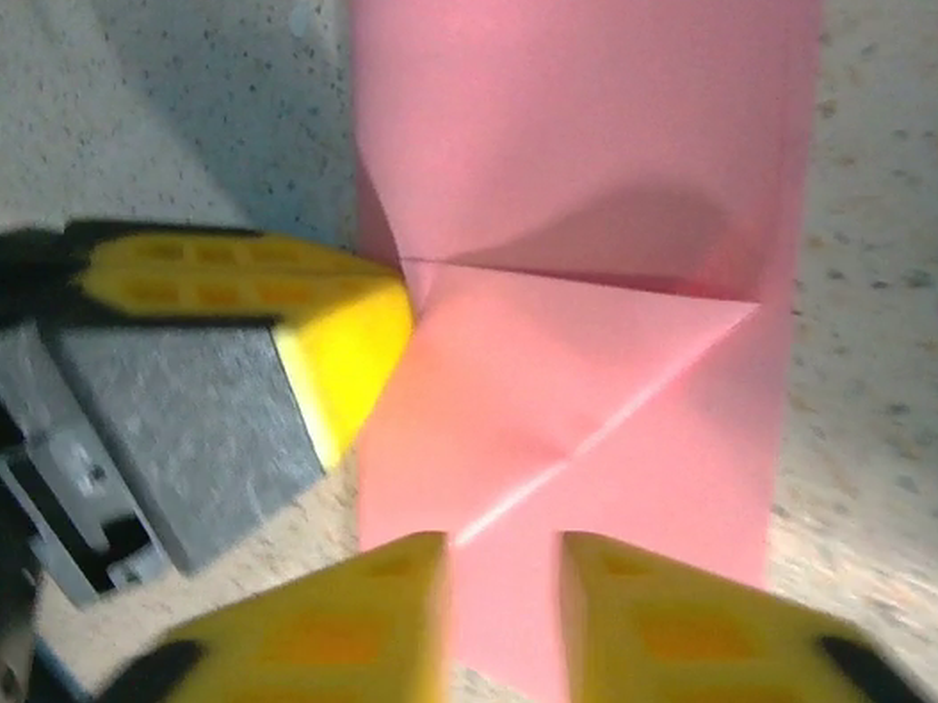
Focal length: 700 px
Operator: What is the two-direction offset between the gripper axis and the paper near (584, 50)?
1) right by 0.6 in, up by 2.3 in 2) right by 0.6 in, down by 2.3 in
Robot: 1) right by 0.6 in, up by 2.3 in
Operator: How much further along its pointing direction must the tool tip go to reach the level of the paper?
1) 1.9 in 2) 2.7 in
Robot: 2) 2.7 in
